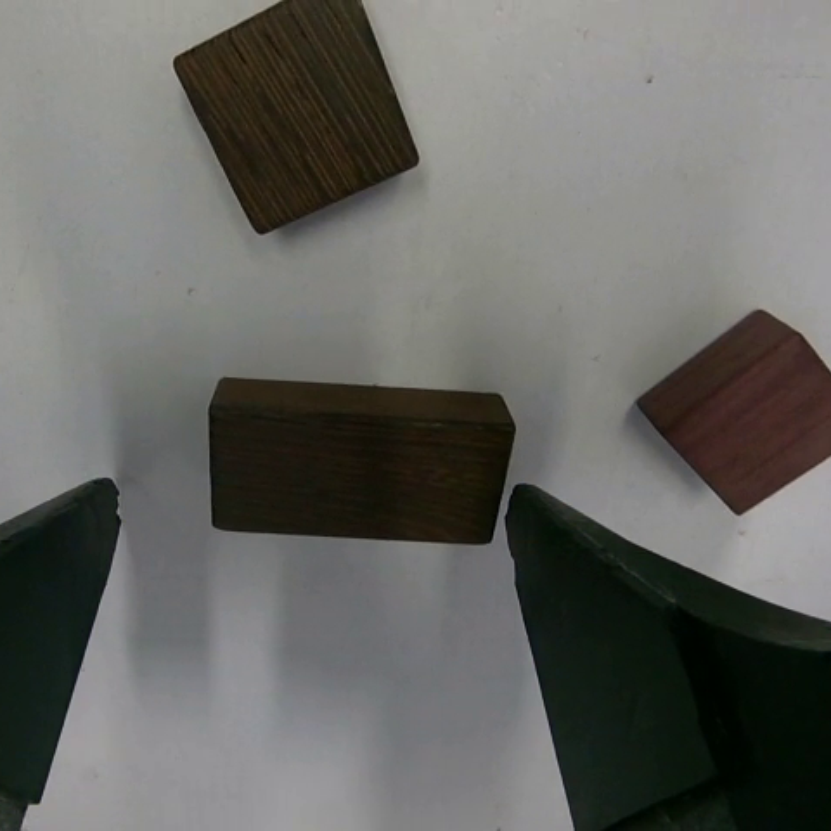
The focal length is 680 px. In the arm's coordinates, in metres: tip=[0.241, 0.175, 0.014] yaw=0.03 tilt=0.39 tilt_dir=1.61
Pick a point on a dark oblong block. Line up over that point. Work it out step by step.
Dark oblong block: at (362, 461)
Where the gripper would land: (309, 496)
Offset right in the image: about 0.011 m
Offset up in the image: about 0.014 m
Image right, in the arm's axes = (cos(yaw), sin(yaw)) = (cos(0.03), sin(0.03)) = (1.000, 0.030)
Image up, in the arm's axes = (-sin(yaw), cos(yaw)) = (-0.030, 1.000)
Move = offset right * image right + offset up * image up = 0.011 * (1.000, 0.030) + 0.014 * (-0.030, 1.000) = (0.011, 0.014) m
Target = tip + move = (0.241, 0.175) + (0.011, 0.014) = (0.252, 0.189) m
Distance to move = sqrt(0.011^2 + 0.014^2) = 0.018 m
Already lined up (within 0.02 m)? 0.018 < 0.02, so yes
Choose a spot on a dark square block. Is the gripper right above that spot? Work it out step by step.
Dark square block: at (296, 109)
Where the gripper would land: (309, 496)
Offset right in the image: about 0.000 m
Offset up in the image: about 0.078 m
Image right, in the arm's axes = (cos(yaw), sin(yaw)) = (cos(0.03), sin(0.03)) = (1.000, 0.030)
Image up, in the arm's axes = (-sin(yaw), cos(yaw)) = (-0.030, 1.000)
Move = offset right * image right + offset up * image up = 0.000 * (1.000, 0.030) + 0.078 * (-0.030, 1.000) = (-0.002, 0.078) m
Target = tip + move = (0.241, 0.175) + (-0.002, 0.078) = (0.239, 0.253) m
Distance to move = sqrt((-0.002)^2 + 0.078^2) = 0.078 m
Lined up (within 0.02 m)? 0.078 >= 0.02, so no
